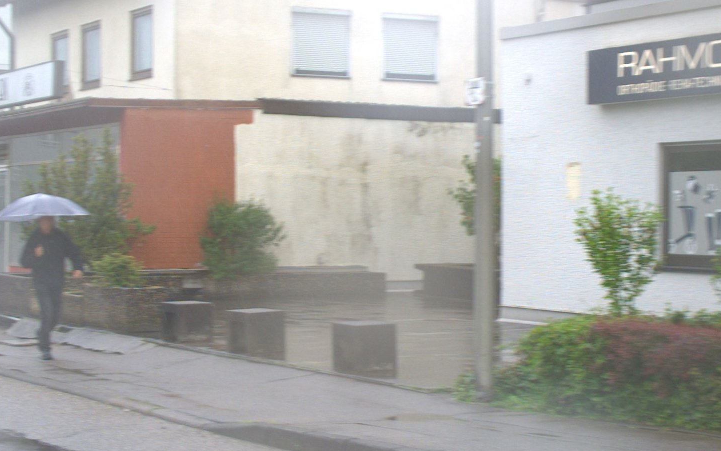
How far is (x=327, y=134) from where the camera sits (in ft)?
92.3

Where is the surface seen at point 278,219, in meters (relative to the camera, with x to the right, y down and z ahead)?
(-1.30, -0.10, 27.05)

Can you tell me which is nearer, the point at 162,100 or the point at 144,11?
the point at 162,100

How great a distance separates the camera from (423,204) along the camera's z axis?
95.2 ft

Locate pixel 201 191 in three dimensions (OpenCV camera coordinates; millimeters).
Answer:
(-2525, -535, 27111)

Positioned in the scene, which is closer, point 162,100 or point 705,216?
point 705,216

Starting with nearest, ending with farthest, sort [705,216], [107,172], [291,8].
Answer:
[705,216]
[107,172]
[291,8]

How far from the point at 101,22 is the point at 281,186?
8.37 meters

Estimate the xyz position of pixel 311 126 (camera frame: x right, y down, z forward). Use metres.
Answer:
(-0.80, -1.61, 28.02)

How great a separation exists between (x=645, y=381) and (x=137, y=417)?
13.1 feet

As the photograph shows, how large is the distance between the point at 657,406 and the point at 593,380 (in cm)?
56

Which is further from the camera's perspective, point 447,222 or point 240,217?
point 447,222

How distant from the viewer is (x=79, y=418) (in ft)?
43.1

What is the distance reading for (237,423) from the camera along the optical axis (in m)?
12.4

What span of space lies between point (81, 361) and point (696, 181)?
22.2 ft

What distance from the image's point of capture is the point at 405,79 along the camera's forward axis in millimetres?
32286

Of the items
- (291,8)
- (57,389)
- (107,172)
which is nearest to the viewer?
(57,389)

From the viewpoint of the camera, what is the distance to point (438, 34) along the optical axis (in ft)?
107

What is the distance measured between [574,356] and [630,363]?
0.54 m

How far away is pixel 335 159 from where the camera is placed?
28202 millimetres

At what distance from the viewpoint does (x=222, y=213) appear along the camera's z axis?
89.0ft

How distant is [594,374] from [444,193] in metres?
17.4

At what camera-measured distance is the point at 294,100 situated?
2777 centimetres
